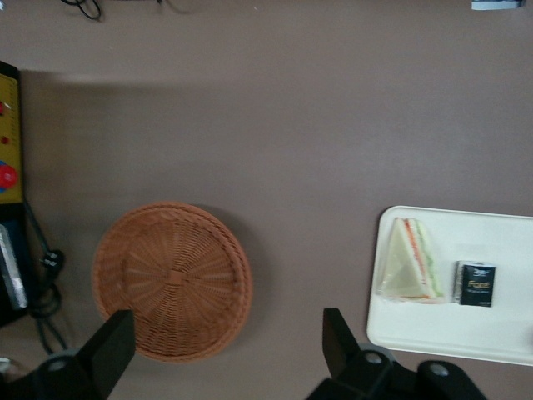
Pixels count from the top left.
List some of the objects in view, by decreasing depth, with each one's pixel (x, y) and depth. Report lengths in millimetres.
- brown wicker basket: [186, 279], 612 mm
- yellow black control box: [11, 183], 586 mm
- white tray: [503, 332], 586 mm
- small black box: [474, 280], 561 mm
- wrapped sandwich: [410, 272], 519 mm

